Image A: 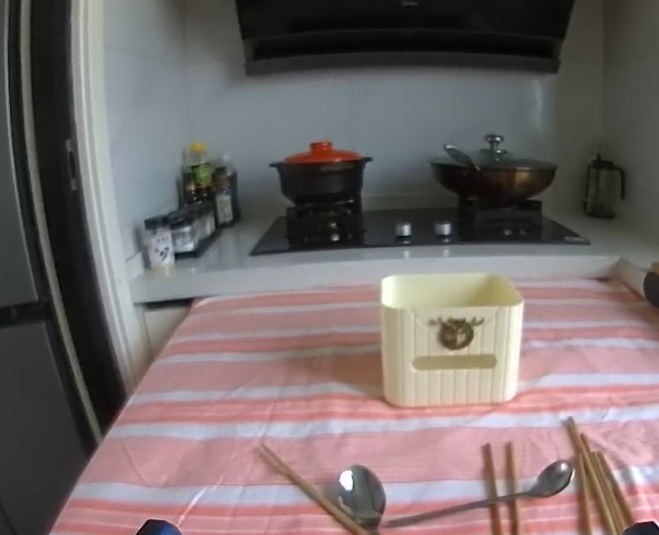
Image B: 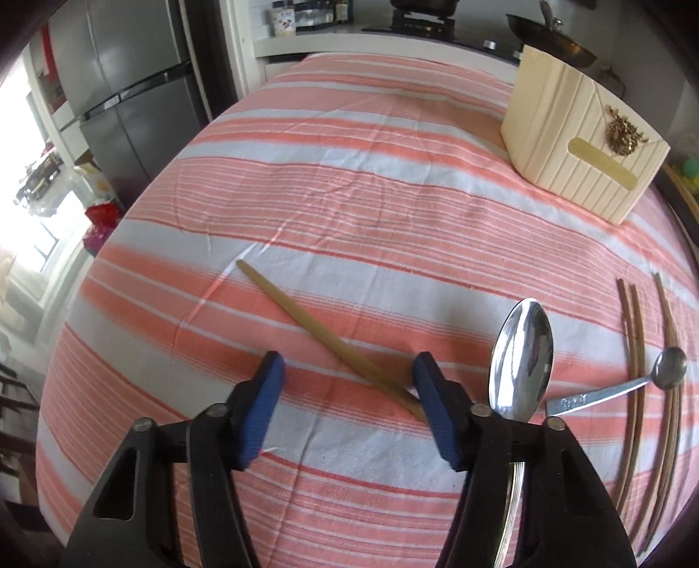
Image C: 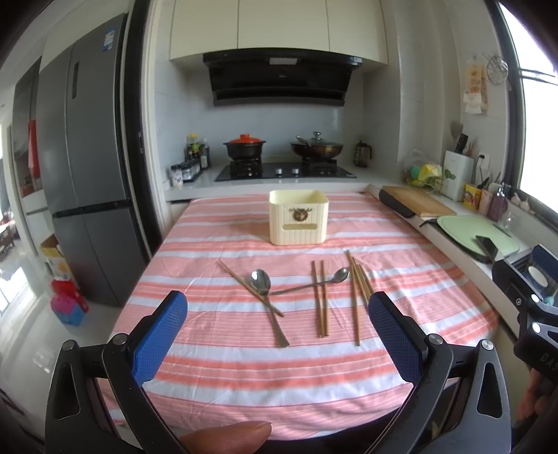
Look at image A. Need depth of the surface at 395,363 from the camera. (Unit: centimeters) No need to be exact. 57 centimeters
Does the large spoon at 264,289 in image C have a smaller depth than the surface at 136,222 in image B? No
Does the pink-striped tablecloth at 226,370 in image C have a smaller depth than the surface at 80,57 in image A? Yes
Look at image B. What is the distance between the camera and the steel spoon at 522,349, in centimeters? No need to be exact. 10 centimeters
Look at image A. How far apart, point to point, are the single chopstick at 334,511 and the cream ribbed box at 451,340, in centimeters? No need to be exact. 23 centimeters
